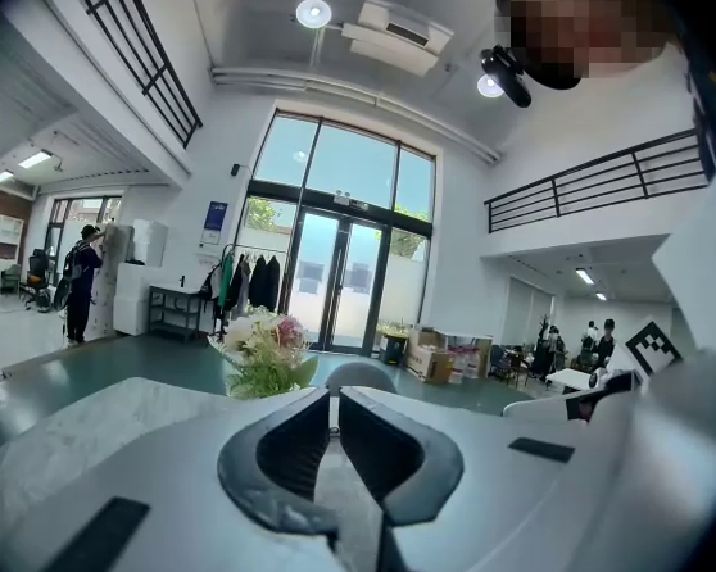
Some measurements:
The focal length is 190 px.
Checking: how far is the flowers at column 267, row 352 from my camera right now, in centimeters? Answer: 21.2
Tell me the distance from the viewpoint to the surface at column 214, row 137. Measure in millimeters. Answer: 2393
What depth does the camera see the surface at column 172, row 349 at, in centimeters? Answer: 174.8
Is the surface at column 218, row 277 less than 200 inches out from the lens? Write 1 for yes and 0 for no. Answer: 1
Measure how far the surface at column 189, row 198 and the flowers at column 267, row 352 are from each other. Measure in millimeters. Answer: 3639
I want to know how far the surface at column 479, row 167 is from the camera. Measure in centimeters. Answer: 406.5
